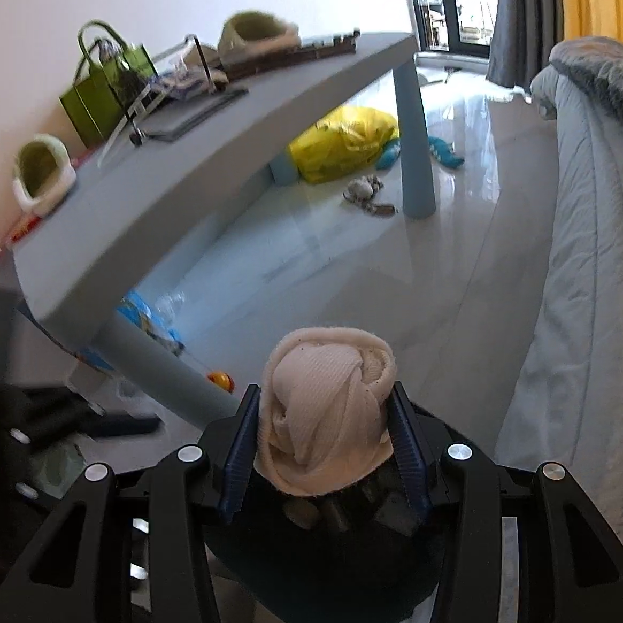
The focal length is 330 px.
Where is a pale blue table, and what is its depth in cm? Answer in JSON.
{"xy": [217, 157], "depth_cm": 25.5}
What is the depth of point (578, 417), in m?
0.139
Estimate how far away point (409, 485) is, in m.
0.076
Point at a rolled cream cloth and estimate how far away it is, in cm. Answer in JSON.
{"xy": [331, 393], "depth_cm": 9.4}
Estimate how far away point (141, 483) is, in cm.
6.4
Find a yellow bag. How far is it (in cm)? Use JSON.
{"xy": [340, 141], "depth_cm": 88.5}
